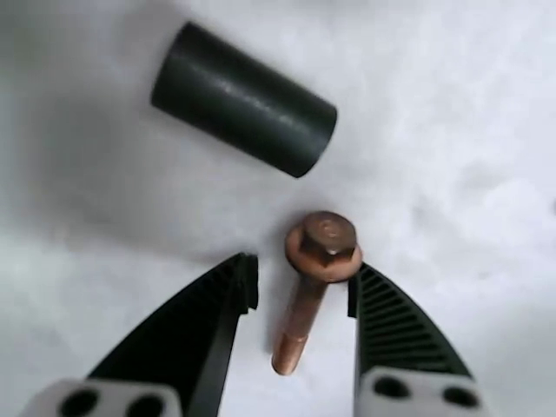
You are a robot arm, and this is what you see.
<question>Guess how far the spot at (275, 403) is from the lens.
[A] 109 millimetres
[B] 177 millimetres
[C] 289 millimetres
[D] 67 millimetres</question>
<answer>[B] 177 millimetres</answer>
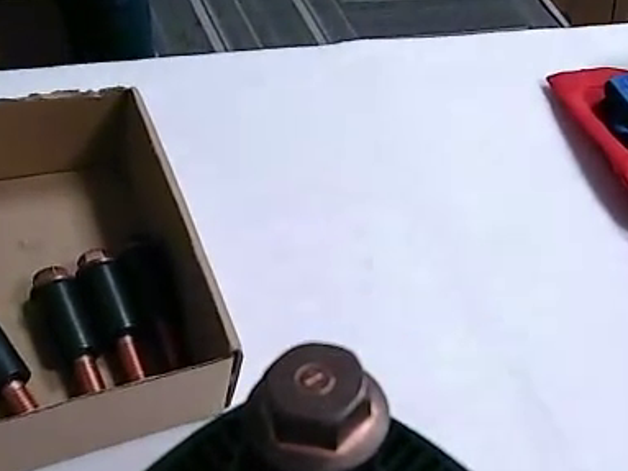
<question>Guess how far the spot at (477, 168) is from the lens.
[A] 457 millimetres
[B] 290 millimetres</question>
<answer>[A] 457 millimetres</answer>
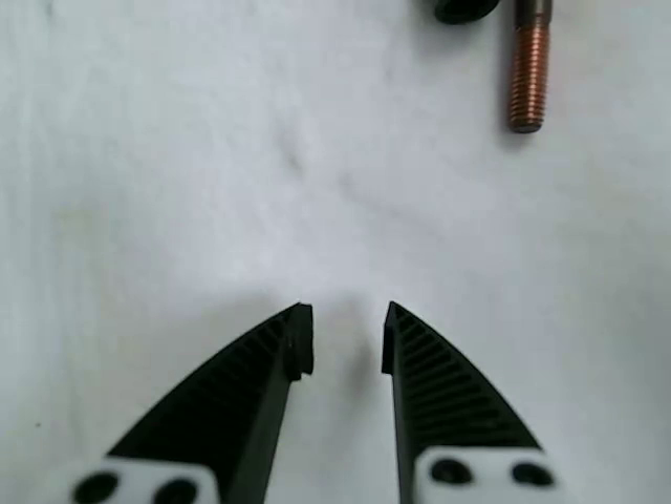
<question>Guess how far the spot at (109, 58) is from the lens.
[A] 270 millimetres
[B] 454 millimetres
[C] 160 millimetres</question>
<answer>[C] 160 millimetres</answer>
